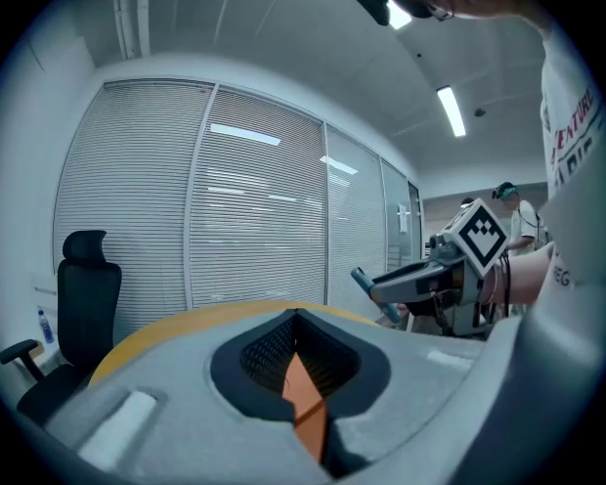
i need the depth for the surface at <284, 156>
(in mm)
1083mm
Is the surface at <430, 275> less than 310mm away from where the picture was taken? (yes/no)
yes
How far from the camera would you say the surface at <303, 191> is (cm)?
117.8cm
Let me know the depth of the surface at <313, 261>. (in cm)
123.1cm
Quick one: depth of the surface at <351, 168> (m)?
1.509m
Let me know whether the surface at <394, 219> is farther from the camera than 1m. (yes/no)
yes
